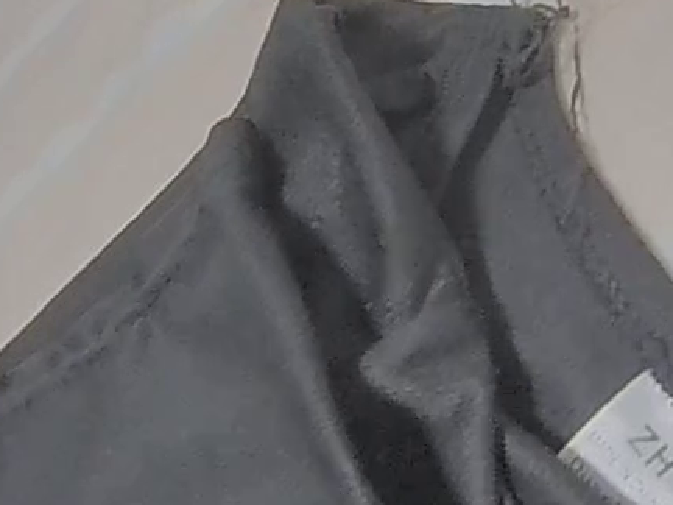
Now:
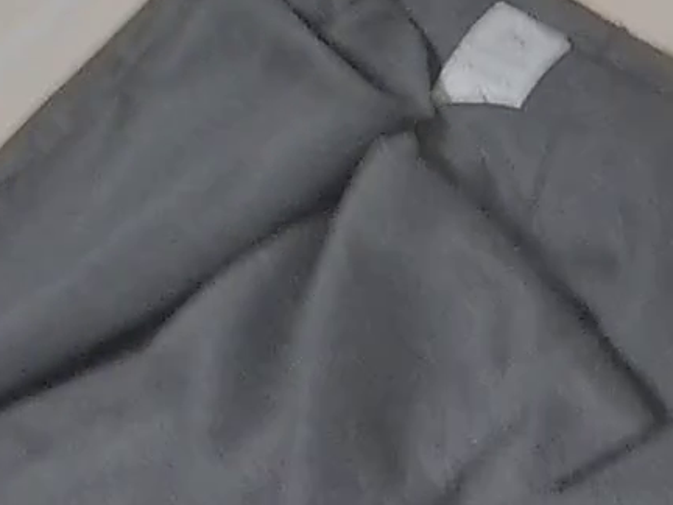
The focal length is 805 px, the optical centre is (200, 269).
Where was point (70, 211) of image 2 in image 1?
[87, 467]
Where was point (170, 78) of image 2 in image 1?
[197, 323]
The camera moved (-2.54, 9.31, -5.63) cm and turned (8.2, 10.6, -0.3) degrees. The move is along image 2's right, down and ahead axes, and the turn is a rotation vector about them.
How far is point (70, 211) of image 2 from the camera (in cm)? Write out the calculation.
In image 1: (87, 467)
Lens distortion: small
Without the rotation = (87, 467) rotated by (-8.2, -10.6, 0.3) degrees = (-82, 606)
Parallax in y = 606 - 211 = 395 px
Pixels from centre = 606 - 269 = 337 px
Depth = (focal length * move down - pixels from centre * move ahead) / parallax = (805 * 9.31 - 337 * (-5.63)) / 395 = (7494.55 - (-1897.31)) / 395 = 9391.86 / 395 = 23.8 cm
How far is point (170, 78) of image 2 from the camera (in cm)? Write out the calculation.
In image 1: (197, 323)
Lens distortion: small
Without the rotation = (197, 323) rotated by (-8.2, -10.6, 0.3) degrees = (44, 443)
Parallax in y = 443 - 78 = 365 px
Pixels from centre = 443 - 269 = 174 px
Depth = (focal length * move down - pixels from centre * move ahead) / parallax = (805 * 9.31 - 174 * (-5.63)) / 365 = (7494.55 - (-979.62)) / 365 = 8474.17 / 365 = 23.2 cm
